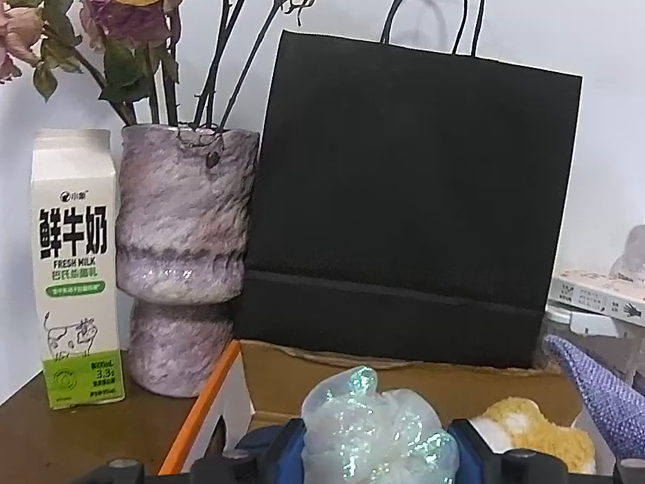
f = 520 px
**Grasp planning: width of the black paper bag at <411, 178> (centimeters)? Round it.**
25 cm

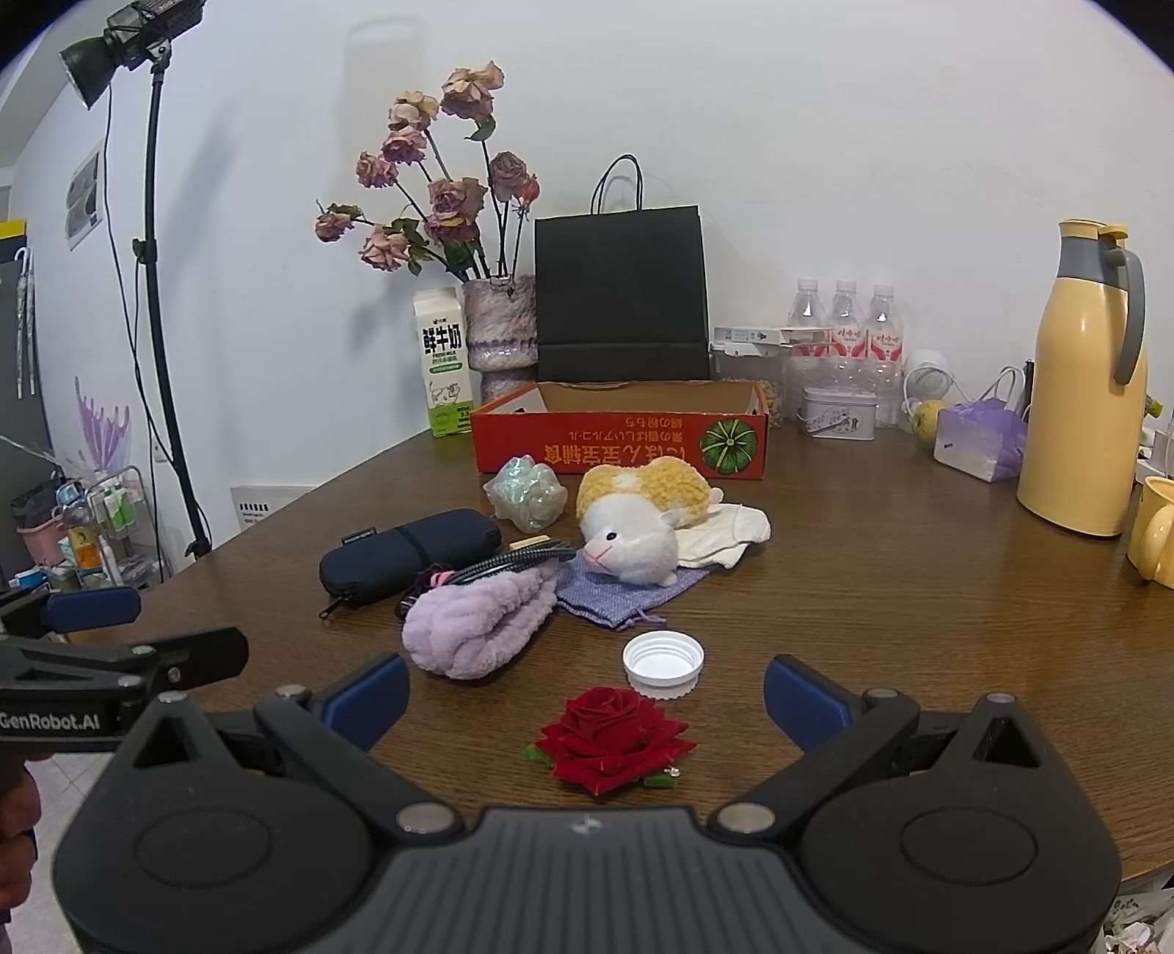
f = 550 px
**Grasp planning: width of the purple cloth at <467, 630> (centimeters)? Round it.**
5 cm

